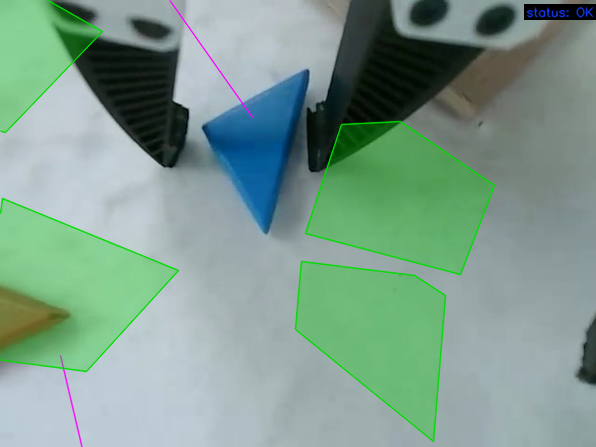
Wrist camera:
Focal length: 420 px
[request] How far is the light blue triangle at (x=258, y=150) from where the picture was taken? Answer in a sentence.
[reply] The z-distance from the camera to the light blue triangle at (x=258, y=150) is 0.115 meters.
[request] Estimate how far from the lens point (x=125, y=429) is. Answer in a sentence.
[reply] The camera sees point (x=125, y=429) at a depth of 0.104 meters.
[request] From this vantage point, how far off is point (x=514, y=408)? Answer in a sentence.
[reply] In camera coordinates, point (x=514, y=408) has a depth of 0.104 meters.
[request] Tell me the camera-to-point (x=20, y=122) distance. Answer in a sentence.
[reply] The distance between the lens and point (x=20, y=122) is 0.124 meters.
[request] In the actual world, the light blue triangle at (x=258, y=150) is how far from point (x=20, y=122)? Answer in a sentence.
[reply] The light blue triangle at (x=258, y=150) and point (x=20, y=122) sit about 0.072 meters from each other.
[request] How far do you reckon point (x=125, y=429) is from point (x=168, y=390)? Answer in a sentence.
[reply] Taking depth into account, point (x=125, y=429) and point (x=168, y=390) are 0.014 meters apart.
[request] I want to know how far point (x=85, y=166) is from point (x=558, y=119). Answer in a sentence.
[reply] The distance of point (x=85, y=166) from point (x=558, y=119) is about 0.137 meters.
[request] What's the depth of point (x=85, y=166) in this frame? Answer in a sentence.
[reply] The camera is separated from point (x=85, y=166) by 0.121 meters.
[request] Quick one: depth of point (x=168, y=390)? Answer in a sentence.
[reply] Along the camera's viewing axis, point (x=168, y=390) is 0.106 meters out.
